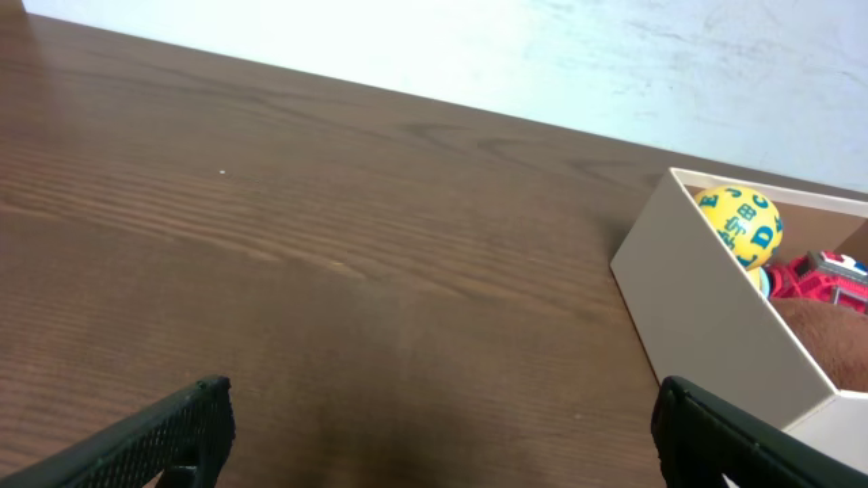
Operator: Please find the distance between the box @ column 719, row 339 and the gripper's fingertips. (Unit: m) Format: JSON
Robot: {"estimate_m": 0.223}
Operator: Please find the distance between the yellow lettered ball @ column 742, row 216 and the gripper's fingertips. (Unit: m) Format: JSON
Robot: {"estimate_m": 0.280}
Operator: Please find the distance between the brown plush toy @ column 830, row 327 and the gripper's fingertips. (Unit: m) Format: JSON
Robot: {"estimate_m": 0.273}
